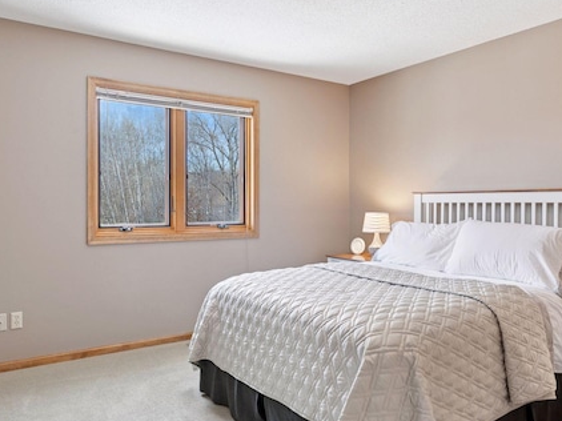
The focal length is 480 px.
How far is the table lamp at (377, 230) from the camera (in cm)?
434.4
